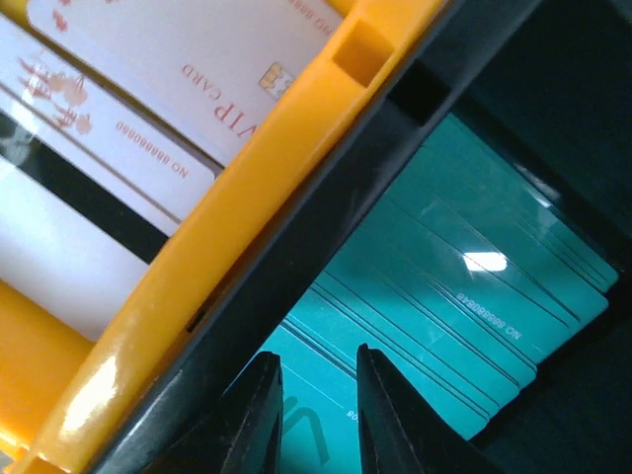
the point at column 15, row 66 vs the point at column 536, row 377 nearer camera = point at column 15, row 66
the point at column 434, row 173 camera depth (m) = 0.132
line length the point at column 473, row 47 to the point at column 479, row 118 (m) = 0.071
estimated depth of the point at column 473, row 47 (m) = 0.063
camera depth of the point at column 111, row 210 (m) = 0.126
